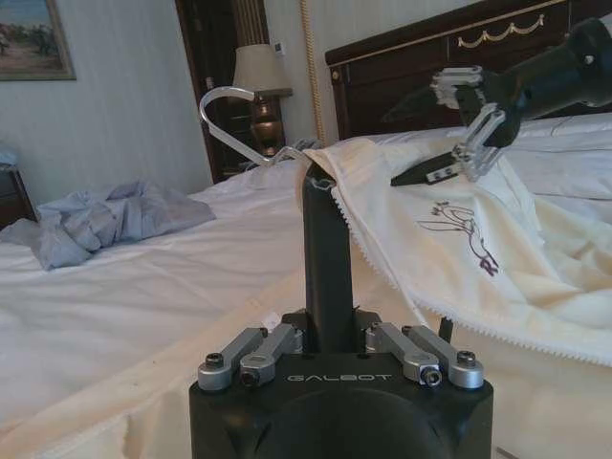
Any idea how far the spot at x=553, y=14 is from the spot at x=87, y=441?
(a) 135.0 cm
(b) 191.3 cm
b
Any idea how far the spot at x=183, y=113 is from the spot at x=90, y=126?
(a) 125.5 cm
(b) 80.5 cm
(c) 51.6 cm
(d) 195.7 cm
b
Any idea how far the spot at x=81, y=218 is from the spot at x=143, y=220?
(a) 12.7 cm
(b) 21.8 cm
a
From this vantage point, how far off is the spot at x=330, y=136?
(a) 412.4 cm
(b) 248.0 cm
b
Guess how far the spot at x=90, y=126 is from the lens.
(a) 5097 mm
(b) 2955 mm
b
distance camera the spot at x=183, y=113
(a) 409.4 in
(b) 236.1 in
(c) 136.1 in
c
